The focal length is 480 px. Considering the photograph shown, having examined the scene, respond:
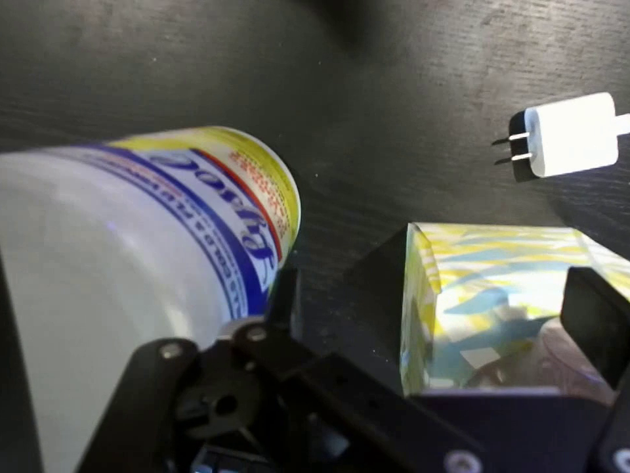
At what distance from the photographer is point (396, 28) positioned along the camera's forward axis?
0.947ft

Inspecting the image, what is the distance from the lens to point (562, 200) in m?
0.304

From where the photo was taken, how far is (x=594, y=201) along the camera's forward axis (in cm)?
30.3

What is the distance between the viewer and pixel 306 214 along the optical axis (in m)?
0.321

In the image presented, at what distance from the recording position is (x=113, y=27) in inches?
11.91

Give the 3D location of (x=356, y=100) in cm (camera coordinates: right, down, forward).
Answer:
(2.6, -8.5, 30.1)

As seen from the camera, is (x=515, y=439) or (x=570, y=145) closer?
(x=515, y=439)

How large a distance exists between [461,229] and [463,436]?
0.772 feet

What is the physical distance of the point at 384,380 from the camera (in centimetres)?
34.6

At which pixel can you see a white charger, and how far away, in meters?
(573, 135), 0.273 meters

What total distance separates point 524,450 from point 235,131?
25.9cm

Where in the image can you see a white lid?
[90,272]

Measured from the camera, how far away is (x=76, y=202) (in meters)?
0.123

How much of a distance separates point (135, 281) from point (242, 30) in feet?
0.720

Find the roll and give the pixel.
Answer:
(569, 365)

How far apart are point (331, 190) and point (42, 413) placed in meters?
0.221

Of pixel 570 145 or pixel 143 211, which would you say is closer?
pixel 143 211

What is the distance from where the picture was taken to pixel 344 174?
1.025 feet

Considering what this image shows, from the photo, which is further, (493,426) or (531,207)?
(531,207)

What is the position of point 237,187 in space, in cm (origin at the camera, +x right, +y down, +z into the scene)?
(-3.3, -2.1, 20.6)
